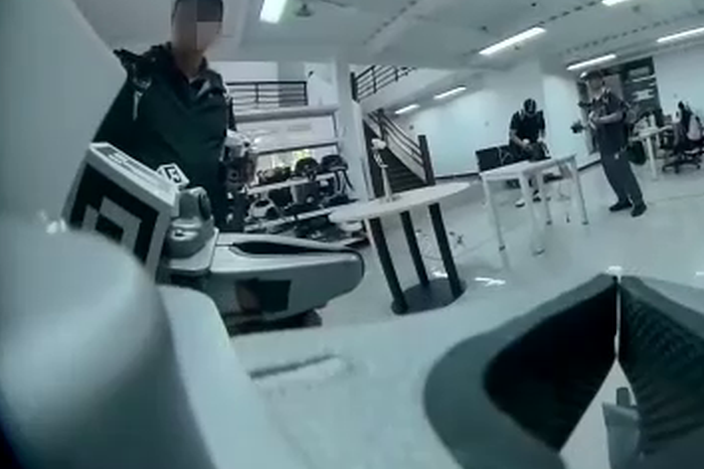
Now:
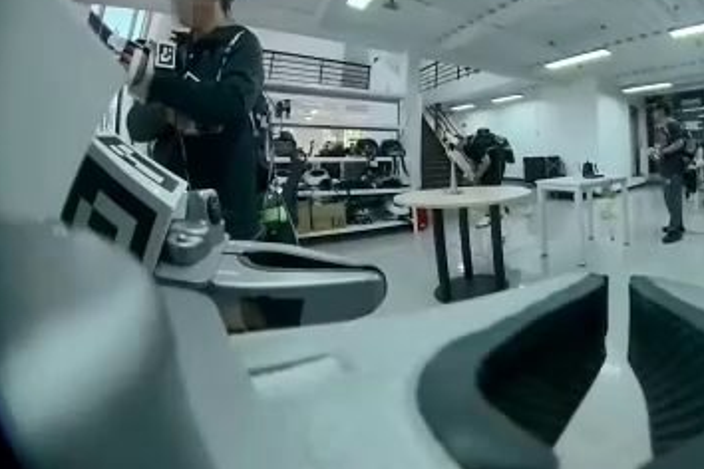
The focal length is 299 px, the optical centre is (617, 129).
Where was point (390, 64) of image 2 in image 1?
[323, 75]
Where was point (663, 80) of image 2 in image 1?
[606, 52]
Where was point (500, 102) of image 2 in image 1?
[443, 97]
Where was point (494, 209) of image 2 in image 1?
[434, 210]
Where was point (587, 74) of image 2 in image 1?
[528, 56]
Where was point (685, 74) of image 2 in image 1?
[628, 44]
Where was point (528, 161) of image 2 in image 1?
[480, 154]
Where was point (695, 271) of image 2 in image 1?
[657, 241]
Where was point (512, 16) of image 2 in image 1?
[435, 5]
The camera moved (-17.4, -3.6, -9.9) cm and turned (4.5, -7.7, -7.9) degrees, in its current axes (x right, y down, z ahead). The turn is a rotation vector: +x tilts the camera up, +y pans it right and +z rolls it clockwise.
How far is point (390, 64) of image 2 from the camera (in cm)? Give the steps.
Same point in image 1: (323, 75)
Lens distortion: too large to triangulate
Depth ≈ 643.3 cm
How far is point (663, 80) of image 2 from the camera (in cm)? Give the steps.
Same point in image 1: (606, 52)
Lens distortion: small
With the camera's turn undone = (606, 52) rotated by (-4.5, 7.7, 7.9) degrees = (655, 78)
Disparity in x = 655 - 663 = -8 px, too small to triangulate
Depth ≈ 565.6 cm
